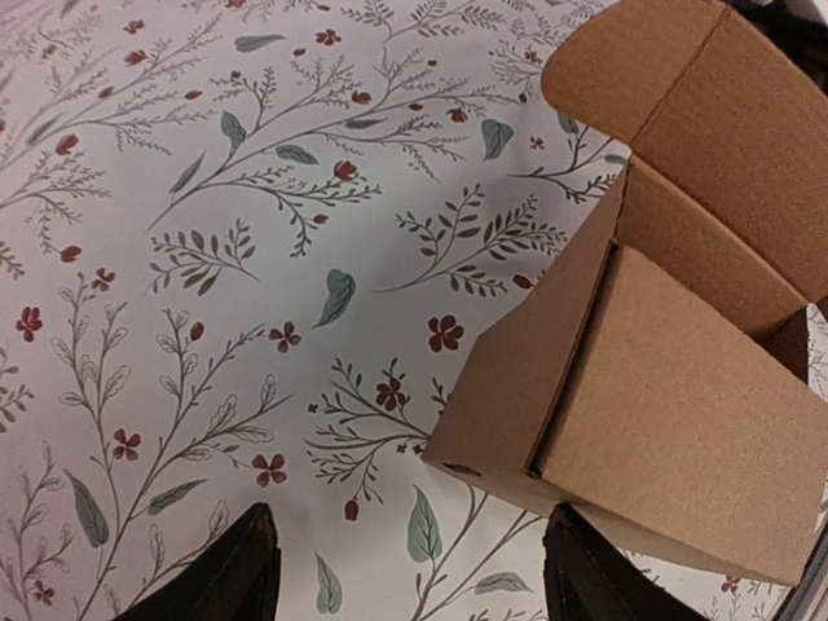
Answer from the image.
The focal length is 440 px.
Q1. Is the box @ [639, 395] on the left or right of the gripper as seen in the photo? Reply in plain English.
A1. Right, I think.

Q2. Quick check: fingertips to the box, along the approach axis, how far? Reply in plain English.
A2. 0.5 cm in the pointing direction.

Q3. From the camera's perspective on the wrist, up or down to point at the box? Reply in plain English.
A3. The gripper should go up.

